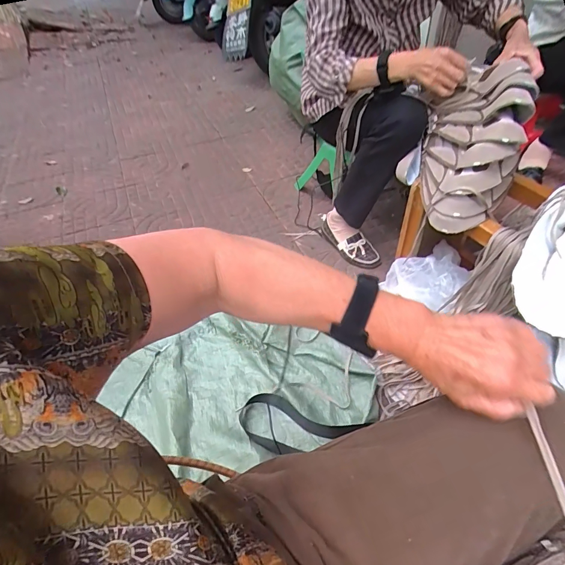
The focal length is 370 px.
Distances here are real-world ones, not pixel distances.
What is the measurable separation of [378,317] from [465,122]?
67.9 centimetres

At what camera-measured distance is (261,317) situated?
1.118ft

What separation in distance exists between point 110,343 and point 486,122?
842mm

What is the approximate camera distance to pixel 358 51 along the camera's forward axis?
102.8 cm

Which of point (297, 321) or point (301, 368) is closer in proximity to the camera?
point (297, 321)

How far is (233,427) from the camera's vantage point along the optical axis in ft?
2.597

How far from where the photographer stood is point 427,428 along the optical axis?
0.361 meters

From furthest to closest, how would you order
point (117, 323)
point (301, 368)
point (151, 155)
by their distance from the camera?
point (151, 155)
point (301, 368)
point (117, 323)

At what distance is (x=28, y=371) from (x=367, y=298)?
0.264 m

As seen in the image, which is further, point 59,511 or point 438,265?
point 438,265

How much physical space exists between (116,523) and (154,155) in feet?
5.632

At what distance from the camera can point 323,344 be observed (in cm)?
91.9

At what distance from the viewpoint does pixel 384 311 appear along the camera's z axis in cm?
33.7

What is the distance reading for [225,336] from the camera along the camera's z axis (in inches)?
37.05

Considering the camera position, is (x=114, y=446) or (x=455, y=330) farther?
(x=455, y=330)

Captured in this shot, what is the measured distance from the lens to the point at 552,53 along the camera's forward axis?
4.510ft

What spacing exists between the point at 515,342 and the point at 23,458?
0.351 m

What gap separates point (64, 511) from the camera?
182 millimetres

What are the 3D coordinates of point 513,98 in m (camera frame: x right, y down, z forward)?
(0.447, -0.356, 0.709)

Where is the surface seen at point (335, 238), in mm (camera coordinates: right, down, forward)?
(168, -141, 1171)

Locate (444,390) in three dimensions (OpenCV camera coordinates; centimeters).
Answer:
(14.9, 9.9, 33.7)

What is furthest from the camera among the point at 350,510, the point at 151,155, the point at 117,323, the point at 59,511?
the point at 151,155

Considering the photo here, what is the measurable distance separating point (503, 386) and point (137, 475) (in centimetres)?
28.3
